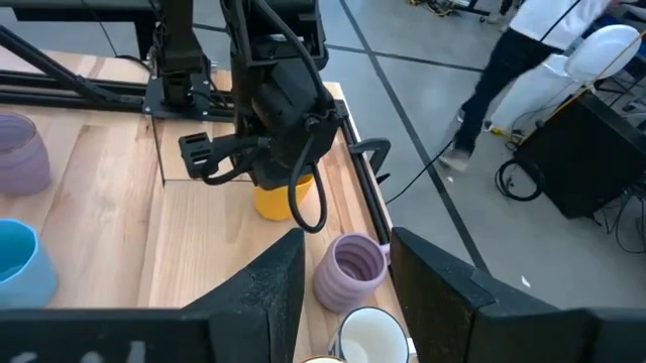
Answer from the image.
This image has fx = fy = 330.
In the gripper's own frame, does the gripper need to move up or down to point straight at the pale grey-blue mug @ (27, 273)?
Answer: down
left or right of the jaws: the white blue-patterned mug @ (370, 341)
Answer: right
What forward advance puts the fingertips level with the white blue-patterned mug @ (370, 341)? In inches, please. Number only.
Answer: 9.2
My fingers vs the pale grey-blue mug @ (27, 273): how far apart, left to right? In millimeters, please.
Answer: left 334
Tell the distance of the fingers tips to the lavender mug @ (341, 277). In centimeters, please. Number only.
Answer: 34.5
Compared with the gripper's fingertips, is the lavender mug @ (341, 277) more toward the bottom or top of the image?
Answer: bottom
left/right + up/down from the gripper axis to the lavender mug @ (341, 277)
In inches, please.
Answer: right 0.7 / down 8.5
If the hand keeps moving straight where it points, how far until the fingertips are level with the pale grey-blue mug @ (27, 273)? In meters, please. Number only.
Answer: 0.204
